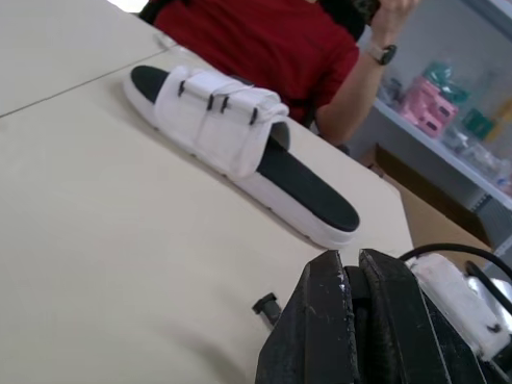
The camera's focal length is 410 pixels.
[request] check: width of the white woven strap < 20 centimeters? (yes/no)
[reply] Yes.
